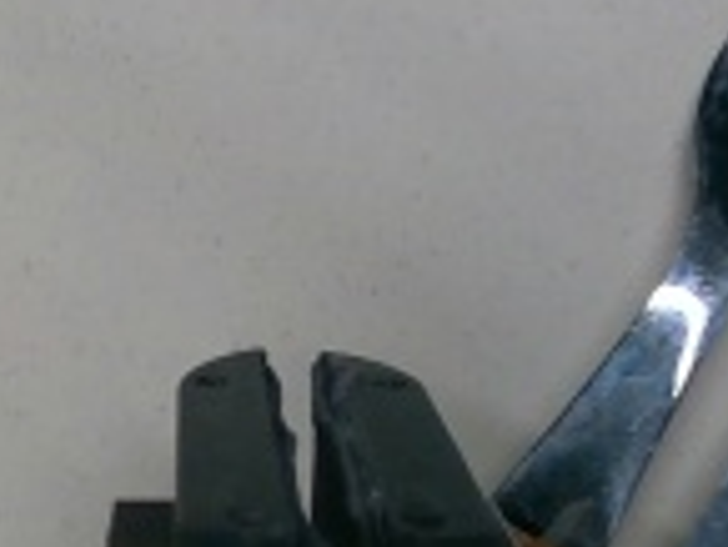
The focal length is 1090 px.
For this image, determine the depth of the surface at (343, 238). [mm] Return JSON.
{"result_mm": 132}

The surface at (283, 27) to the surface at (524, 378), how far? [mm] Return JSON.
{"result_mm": 53}

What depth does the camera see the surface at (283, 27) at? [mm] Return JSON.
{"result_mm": 141}

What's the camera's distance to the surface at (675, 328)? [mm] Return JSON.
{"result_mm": 126}

